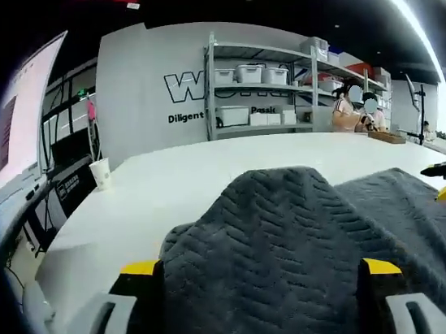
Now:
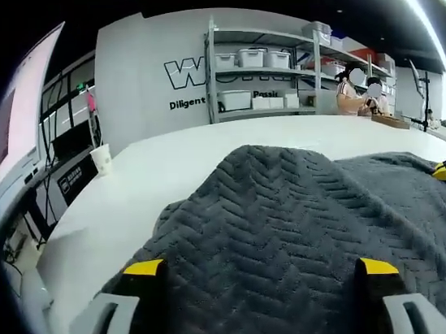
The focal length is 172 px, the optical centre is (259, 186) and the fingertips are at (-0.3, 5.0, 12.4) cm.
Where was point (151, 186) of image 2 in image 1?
[151, 205]
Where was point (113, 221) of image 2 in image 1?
[114, 238]
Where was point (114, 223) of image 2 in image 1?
[115, 240]
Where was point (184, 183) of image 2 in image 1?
[185, 201]
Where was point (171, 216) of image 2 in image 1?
[178, 241]
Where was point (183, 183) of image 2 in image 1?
[184, 201]
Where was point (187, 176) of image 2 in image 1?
[187, 193]
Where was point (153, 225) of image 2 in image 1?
[159, 246]
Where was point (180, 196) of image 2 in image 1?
[181, 216]
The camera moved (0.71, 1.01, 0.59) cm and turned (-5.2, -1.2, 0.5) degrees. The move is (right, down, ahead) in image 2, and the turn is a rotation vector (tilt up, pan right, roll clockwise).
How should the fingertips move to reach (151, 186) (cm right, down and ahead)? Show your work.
In image 1: (151, 205)
Lens distortion: too large to triangulate
Estimated depth: about 27.6 cm
Right of the camera: about -20.1 cm
Down from the camera: about -0.1 cm
Offset = (right, down, depth) - fingertips = (-20.1, -0.1, 27.6) - (-0.3, 5.0, 12.4) = (-19.8, -5.1, 15.2) cm
Is that point where the fingertips would close? no
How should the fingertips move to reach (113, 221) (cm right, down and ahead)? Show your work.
In image 1: (114, 238)
Lens distortion: significant, but it mostly cancels in the depth
With the camera's turn undone = (114, 238) rotated by (5.2, 1.2, -0.5) degrees = (124, 222)
Shift in x = 124 - 113 = 11 px
Pixels from centre = 124 - 259 = -135 px
Depth = (focal length * move right - pixels from centre * move ahead) / shift = (172 * 0.71 - (-135) * 0.59) / 11 = (122.12 - (-79.65)) / 11 = 201.77 / 11 = 18.3 cm
Right of the camera: about -21.7 cm
Down from the camera: about 5.1 cm
Offset = (right, down, depth) - fingertips = (-21.7, 5.1, 18.3) - (-0.3, 5.0, 12.4) = (-21.4, 0.1, 5.9) cm
Is that point where the fingertips would close? no
